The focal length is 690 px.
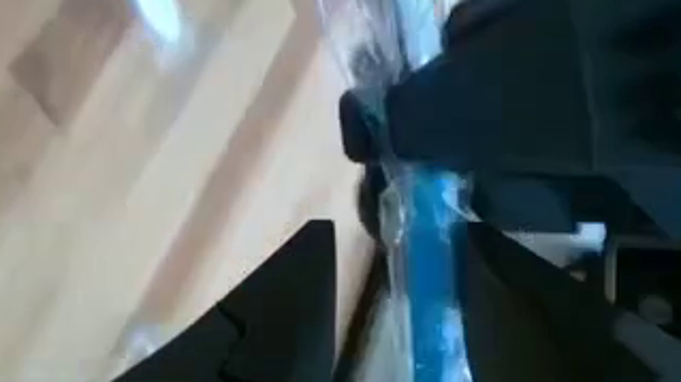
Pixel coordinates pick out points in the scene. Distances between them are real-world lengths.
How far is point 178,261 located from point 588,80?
0.283 m

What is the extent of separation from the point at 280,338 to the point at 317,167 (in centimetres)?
42.5

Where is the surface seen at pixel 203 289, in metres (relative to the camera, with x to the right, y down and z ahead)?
(-0.076, 0.054, 0.387)

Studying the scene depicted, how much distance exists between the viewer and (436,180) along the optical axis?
4.24 inches

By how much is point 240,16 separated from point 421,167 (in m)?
0.310

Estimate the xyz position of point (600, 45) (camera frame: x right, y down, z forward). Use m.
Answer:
(0.045, -0.025, 0.118)

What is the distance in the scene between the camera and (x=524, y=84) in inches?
4.39

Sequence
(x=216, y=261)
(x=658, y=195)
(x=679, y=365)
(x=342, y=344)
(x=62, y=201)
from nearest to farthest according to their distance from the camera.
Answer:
(x=679, y=365) → (x=658, y=195) → (x=62, y=201) → (x=216, y=261) → (x=342, y=344)

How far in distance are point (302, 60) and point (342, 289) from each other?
0.613 feet

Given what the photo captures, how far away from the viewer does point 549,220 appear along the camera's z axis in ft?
0.519

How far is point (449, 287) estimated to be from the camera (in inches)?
4.22

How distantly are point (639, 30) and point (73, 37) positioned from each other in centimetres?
23.8

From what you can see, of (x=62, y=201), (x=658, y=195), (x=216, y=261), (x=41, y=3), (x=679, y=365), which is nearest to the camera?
(x=679, y=365)

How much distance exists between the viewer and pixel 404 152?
0.341 feet

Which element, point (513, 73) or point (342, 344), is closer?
point (513, 73)

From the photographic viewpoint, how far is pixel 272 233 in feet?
1.466

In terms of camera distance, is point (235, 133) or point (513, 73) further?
point (235, 133)

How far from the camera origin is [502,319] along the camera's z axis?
3.34 inches

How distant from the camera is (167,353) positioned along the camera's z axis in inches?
2.59

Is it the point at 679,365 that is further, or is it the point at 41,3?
the point at 41,3

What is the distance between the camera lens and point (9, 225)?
269mm

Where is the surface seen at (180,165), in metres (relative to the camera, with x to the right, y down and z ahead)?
(-0.083, -0.014, 0.357)
